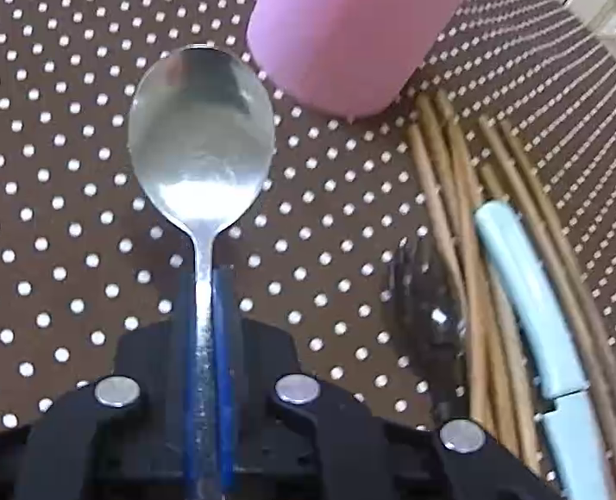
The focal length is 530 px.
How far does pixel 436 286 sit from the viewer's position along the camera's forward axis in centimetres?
20.0

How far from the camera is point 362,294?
197mm

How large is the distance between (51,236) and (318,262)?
0.10 meters

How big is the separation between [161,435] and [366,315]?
13.0 centimetres

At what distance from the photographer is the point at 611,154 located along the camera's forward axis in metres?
0.32

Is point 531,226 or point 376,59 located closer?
point 376,59

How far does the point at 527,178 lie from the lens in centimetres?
26.4

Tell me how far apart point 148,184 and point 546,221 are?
0.20 meters

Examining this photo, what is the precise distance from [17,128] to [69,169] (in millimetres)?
28

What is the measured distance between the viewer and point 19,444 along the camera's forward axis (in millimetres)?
70

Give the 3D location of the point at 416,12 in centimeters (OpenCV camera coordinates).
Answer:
(4.4, -8.6, 18.2)

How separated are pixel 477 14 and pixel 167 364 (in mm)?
343

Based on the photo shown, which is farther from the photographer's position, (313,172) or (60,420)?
(313,172)

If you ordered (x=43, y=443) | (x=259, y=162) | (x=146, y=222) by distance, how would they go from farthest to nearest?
(x=146, y=222), (x=259, y=162), (x=43, y=443)

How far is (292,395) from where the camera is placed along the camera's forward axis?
0.08 metres

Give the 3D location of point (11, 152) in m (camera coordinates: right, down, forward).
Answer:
(-0.105, -0.032, 0.165)

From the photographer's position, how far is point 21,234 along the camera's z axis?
0.15 metres

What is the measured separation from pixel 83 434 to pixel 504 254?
18.7cm

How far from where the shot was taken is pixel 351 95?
22.0cm

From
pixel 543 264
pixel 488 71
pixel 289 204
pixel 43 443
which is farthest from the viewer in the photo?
pixel 488 71

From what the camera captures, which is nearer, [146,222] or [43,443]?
[43,443]

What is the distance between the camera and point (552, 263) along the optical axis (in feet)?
0.78

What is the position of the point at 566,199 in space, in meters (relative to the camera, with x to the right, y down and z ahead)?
(0.148, -0.022, 0.276)
